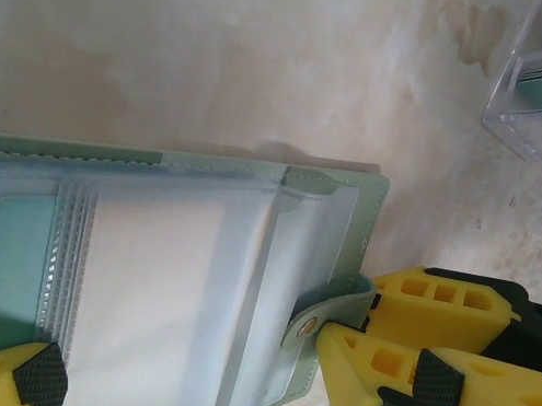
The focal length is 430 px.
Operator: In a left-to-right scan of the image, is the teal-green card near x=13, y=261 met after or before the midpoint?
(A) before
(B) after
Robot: A
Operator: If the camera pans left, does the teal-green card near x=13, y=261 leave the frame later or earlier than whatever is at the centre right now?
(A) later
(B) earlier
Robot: A
